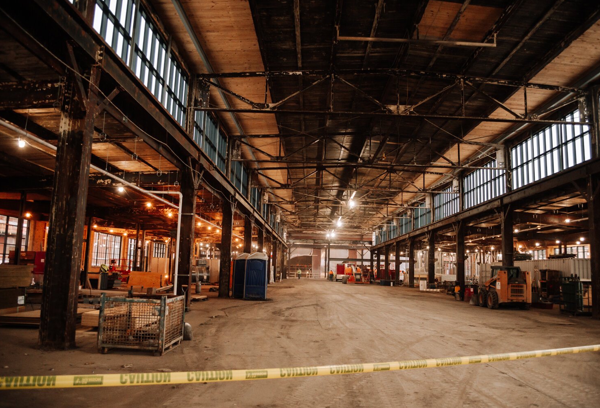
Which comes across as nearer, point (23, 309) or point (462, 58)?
point (23, 309)

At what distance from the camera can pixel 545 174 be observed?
745 inches

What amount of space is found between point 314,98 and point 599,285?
14159 millimetres

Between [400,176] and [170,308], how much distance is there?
69.7 ft

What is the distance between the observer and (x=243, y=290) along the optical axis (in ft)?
64.4

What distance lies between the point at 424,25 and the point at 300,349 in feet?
36.0

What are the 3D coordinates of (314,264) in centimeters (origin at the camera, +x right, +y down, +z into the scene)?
(289, 1182, 7099)

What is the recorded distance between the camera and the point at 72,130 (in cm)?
715

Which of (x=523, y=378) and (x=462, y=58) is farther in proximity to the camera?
(x=462, y=58)

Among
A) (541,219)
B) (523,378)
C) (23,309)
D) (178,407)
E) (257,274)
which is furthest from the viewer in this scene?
(541,219)

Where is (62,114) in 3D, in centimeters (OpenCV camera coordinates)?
(-478, -180, 723)

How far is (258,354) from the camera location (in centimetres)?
709

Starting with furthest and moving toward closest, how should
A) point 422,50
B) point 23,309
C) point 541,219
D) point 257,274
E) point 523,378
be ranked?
point 541,219 > point 257,274 > point 422,50 > point 23,309 > point 523,378

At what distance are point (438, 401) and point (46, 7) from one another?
8.52 metres

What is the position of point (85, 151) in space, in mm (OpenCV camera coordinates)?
(-4257, -1048, 7131)

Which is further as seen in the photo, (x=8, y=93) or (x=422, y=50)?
(x=422, y=50)

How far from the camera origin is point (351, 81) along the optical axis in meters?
15.4

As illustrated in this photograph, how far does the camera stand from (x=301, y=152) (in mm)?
22969

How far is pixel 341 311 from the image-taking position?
14901 mm

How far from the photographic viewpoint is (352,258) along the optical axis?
66.8m

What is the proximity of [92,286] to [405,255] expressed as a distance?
41.7m

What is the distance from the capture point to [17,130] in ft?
22.0

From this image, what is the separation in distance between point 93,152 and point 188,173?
12.3 ft
